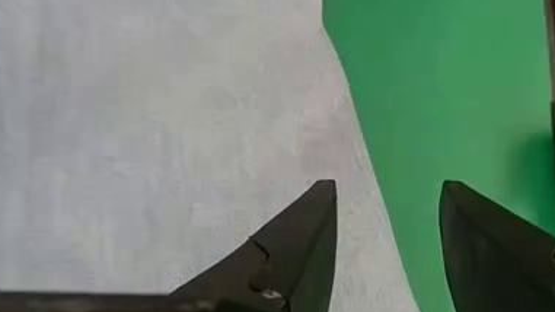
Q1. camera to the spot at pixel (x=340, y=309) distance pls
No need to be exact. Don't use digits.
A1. twenty-four centimetres

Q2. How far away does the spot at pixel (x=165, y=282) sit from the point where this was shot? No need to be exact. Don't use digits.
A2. twenty-four centimetres

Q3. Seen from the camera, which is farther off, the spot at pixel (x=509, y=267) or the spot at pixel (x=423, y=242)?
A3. the spot at pixel (x=423, y=242)

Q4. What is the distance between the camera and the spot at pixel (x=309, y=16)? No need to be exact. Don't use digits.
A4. twenty-eight centimetres

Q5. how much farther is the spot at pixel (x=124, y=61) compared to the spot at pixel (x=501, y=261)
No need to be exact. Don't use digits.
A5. nineteen centimetres

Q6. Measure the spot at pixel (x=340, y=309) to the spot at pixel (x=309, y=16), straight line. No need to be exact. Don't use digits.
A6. seventeen centimetres

